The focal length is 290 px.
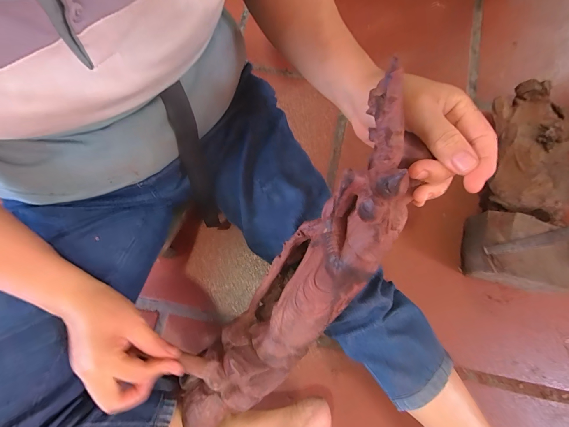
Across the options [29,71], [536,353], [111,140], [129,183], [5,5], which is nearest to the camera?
[5,5]

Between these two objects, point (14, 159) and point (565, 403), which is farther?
point (565, 403)

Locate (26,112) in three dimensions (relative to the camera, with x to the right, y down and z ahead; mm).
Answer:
(-168, -66, 197)

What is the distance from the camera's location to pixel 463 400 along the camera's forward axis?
1.238 ft

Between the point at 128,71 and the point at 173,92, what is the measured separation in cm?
7.1

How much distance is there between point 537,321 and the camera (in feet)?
1.525

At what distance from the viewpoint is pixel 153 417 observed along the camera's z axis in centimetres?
34.2

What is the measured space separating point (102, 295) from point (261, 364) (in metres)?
0.199

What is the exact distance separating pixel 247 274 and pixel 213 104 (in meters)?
0.300

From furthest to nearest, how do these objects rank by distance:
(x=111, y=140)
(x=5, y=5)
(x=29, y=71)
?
(x=111, y=140)
(x=29, y=71)
(x=5, y=5)

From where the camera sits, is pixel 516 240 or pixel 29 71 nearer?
pixel 29 71

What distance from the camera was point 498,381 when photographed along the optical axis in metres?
0.453

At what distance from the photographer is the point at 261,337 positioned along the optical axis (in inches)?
14.63

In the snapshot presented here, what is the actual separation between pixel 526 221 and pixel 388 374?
317mm

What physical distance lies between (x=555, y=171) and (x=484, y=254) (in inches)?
7.28

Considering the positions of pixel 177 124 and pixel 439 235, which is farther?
pixel 439 235

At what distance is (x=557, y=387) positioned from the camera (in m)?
0.442

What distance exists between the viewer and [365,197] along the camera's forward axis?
0.680ft

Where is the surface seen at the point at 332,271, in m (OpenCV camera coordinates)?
(0.045, 0.054, 0.262)

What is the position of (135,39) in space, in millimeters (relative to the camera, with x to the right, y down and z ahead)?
(-106, -124, 212)

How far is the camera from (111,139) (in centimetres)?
29.1

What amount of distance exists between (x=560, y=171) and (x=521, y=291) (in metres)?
0.205

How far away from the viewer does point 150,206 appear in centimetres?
39.4
